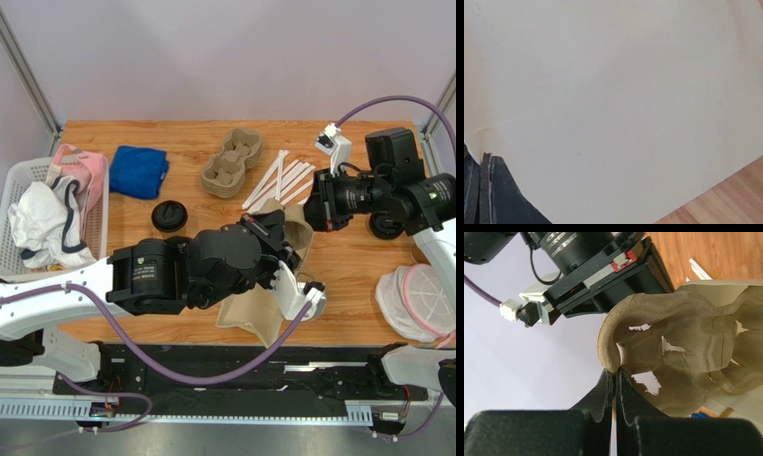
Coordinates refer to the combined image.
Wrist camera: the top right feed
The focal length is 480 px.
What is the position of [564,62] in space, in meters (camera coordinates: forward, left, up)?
(0.194, 0.020, 0.020)

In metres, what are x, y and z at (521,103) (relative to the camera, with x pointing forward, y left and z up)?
(0.171, 0.033, 0.003)

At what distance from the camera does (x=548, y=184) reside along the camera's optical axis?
17.0 centimetres

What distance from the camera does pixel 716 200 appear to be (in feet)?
1.440

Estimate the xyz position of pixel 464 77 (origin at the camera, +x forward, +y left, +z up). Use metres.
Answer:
(0.154, 0.049, 0.012)

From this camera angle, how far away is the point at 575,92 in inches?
7.62

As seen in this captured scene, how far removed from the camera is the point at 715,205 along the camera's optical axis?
0.439 metres

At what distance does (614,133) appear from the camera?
0.204 m

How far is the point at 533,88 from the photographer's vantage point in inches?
6.98

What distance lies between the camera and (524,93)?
6.82 inches

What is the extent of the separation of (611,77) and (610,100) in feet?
0.036

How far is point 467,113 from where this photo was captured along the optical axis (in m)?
0.151

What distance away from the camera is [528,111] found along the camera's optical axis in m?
0.172
